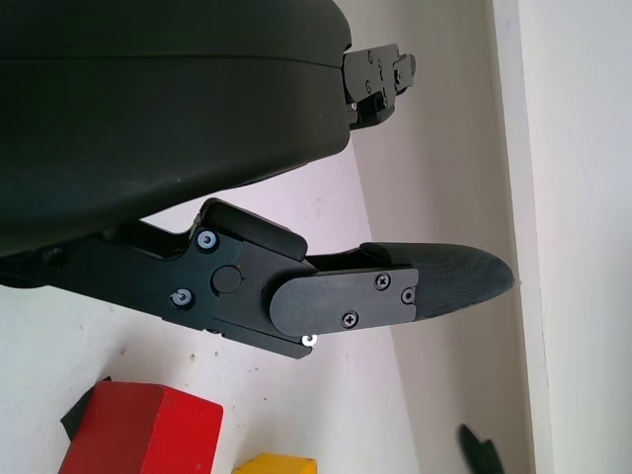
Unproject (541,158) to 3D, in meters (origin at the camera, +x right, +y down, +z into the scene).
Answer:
(0.289, -0.096, 0.492)

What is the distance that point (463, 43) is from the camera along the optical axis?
47.1 centimetres

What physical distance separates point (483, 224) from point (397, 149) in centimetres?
16.6

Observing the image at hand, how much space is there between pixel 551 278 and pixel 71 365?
1.931ft

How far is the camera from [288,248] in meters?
0.08

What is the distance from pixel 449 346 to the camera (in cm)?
63.9

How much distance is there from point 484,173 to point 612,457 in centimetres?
55.3

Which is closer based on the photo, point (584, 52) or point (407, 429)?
point (584, 52)

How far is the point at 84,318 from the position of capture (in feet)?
0.60

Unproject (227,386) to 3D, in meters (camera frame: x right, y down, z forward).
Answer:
(-0.063, 0.109, 0.275)

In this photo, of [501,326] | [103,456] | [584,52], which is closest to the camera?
[103,456]

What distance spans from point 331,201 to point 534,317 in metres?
0.35

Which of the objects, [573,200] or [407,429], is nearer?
[573,200]

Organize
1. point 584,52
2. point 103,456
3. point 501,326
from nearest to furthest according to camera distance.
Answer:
point 103,456 → point 584,52 → point 501,326

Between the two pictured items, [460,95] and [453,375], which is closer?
[460,95]

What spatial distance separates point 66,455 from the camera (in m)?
0.17

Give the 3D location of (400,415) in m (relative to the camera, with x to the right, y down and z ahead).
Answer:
(0.158, 0.339, 0.720)

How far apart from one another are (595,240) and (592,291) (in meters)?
0.08

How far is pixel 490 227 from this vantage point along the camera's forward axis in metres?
0.56

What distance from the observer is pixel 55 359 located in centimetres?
16.9

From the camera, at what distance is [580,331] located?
57.5 centimetres

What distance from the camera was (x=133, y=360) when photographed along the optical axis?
0.677ft

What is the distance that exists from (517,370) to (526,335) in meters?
0.08
